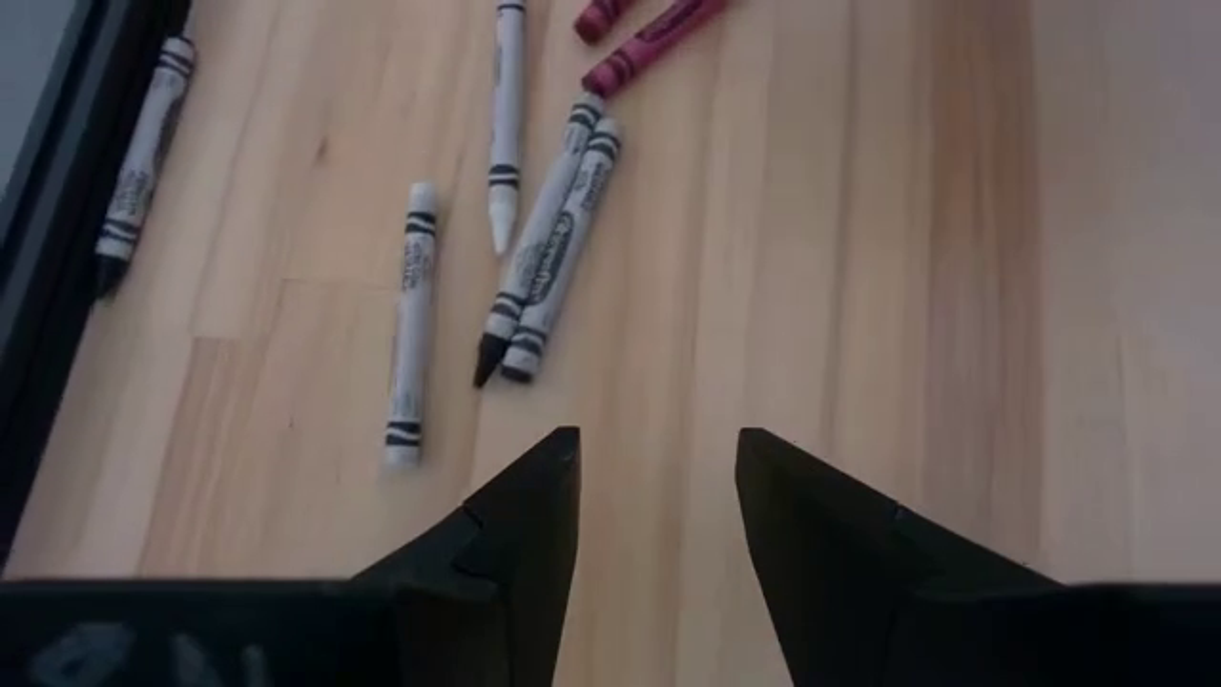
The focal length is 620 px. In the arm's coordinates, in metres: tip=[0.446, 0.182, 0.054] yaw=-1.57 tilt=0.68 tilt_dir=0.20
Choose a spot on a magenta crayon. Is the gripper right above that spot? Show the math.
Magenta crayon: pixel (603, 79)
Going straight down, the gripper lands at: (687, 484)
Error right in the image ≈ -0.019 m
Error up in the image ≈ 0.115 m
Image right, in the arm's axes = (cos(yaw), sin(yaw)) = (cos(-1.57), sin(-1.57)) = (0.001, -1.000)
Image up, in the arm's axes = (-sin(yaw), cos(yaw)) = (1.000, 0.001)
Move = error right × image right + error up × image up = -0.019 × (0.001, -1.000) + 0.115 × (1.000, 0.001) = (0.115, 0.019) m
New position = tip + move = (0.446, 0.182) + (0.115, 0.019) = (0.561, 0.201) m
Length of the move = √(0.115² + 0.019²) = 0.117 m
Lined up (within 0.02 m)? 0.117 ≥ 0.02, so no
